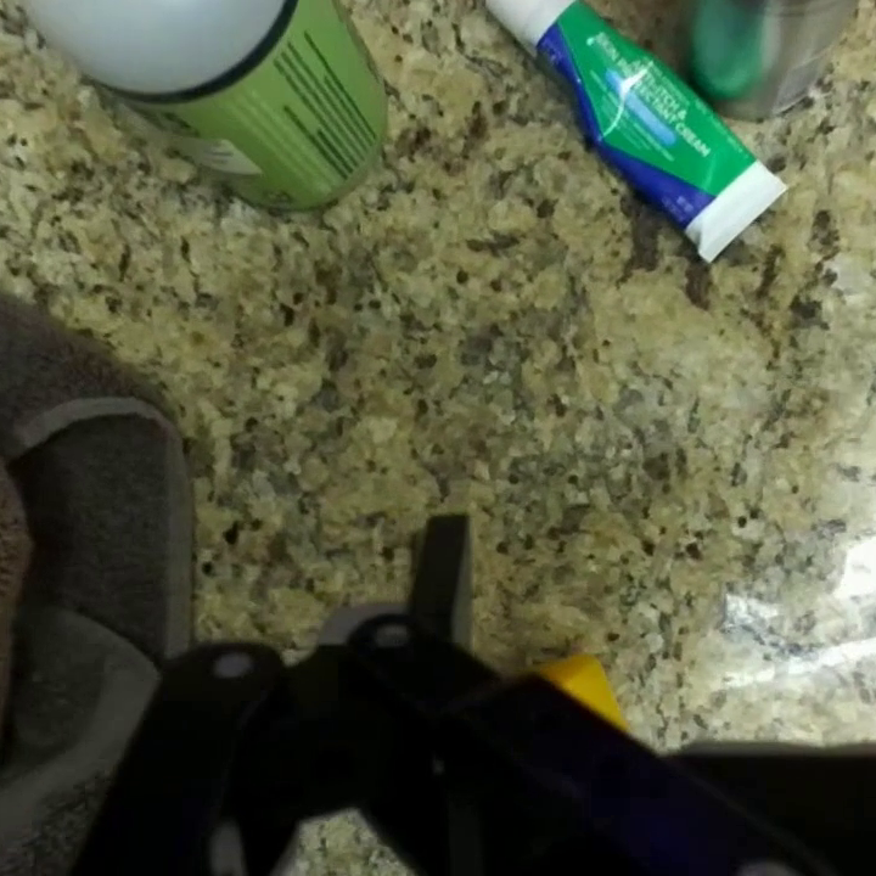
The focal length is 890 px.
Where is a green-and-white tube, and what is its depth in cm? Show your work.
Pixel: (656, 116)
Endpoints: (589, 140), (665, 67)
Size in the image = √((665 − 589)² + (140 − 67)²) = 105 px
True size ≈ 3.4 cm
Distance = focal length × true size ÷ size in the image = 890 × 3.4 ÷ 105 = 28.8 cm
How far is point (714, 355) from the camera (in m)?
0.303
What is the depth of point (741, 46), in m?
0.259
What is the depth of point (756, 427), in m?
0.300
